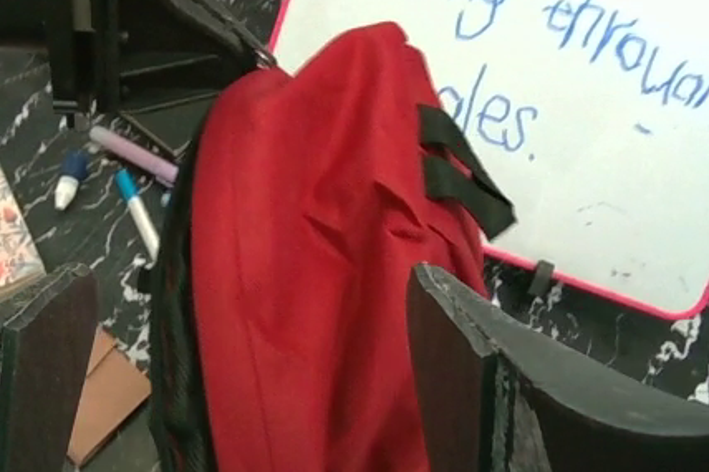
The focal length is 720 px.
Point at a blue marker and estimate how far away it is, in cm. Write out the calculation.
Pixel: (77, 163)
Endpoints: (55, 203), (84, 155)
Size in pixels = √((84 - 55)² + (203 - 155)²) = 56 px
Real size ≈ 5.0 cm
Distance from the camera = focal length × real size / size in pixels = 720 × 5.0 / 56 = 64.3 cm
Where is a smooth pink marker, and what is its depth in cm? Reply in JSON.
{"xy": [121, 146], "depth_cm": 64.8}
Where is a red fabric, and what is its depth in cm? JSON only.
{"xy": [317, 216], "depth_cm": 23.9}
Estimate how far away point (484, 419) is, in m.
0.094
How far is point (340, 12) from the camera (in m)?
0.617
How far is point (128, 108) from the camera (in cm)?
33.0
